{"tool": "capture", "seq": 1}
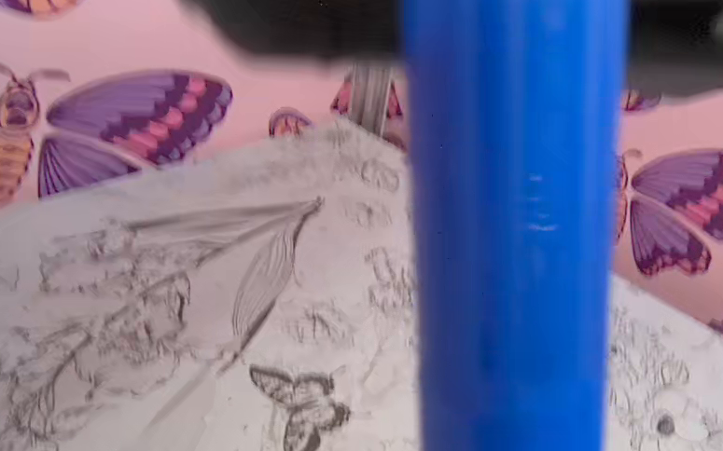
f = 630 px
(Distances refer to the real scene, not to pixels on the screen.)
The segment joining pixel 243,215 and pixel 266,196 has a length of 42 mm.
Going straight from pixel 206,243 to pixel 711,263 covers 494 mm.
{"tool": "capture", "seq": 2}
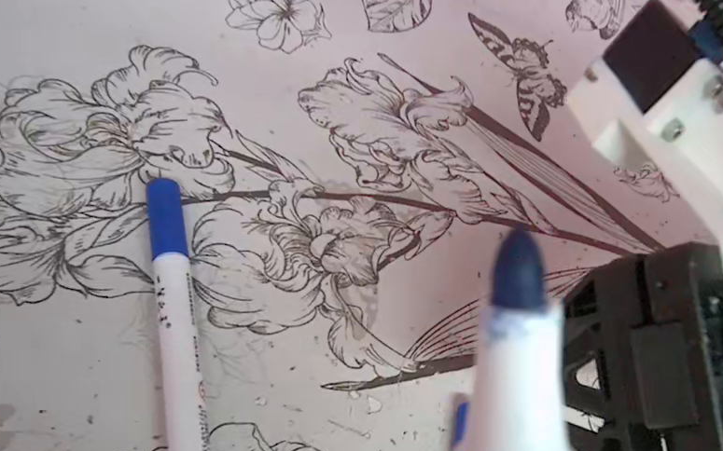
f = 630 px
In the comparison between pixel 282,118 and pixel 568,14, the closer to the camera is pixel 282,118.
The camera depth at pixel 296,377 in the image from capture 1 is 460 mm.
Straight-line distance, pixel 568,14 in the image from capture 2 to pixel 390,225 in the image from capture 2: 254 mm.
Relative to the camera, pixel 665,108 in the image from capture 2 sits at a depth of 193 mm.
